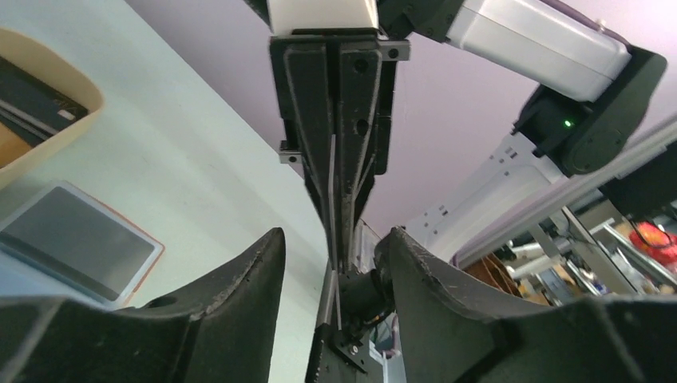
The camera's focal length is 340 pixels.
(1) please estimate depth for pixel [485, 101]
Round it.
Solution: About 68 centimetres.
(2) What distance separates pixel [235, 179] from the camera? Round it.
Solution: About 52 centimetres.
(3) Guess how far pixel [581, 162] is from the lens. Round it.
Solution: About 36 centimetres.
